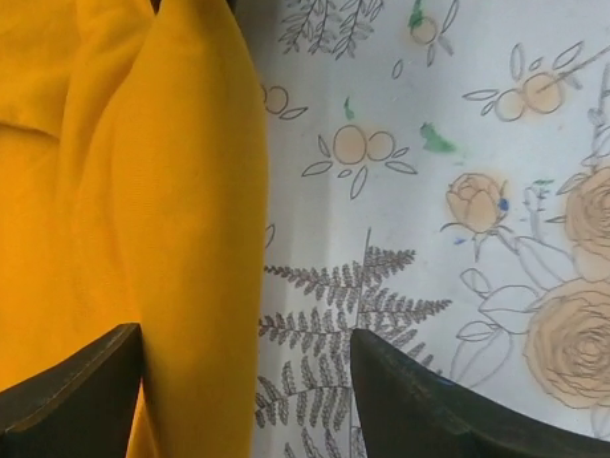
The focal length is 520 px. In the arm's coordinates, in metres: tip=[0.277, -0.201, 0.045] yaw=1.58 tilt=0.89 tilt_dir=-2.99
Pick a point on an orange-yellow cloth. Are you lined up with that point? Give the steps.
Orange-yellow cloth: at (52, 141)
Where the gripper would land, going straight down: (244, 338)
Gap right in the picture ≈ -0.072 m
Gap up in the picture ≈ 0.065 m
Picture right, in the arm's axes = (cos(yaw), sin(yaw)) = (cos(1.58), sin(1.58)) = (-0.009, 1.000)
Picture up, in the arm's axes = (-sin(yaw), cos(yaw)) = (-1.000, -0.009)
Move = gap right × picture right + gap up × picture up = -0.072 × (-0.009, 1.000) + 0.065 × (-1.000, -0.009) = (-0.064, -0.073) m
Goal = tip + move = (0.277, -0.201) + (-0.064, -0.073) = (0.213, -0.274) m
Distance to move = √((-0.064)² + (-0.073)²) = 0.097 m
Lined up (within 0.02 m)? 0.097 ≥ 0.02, so no
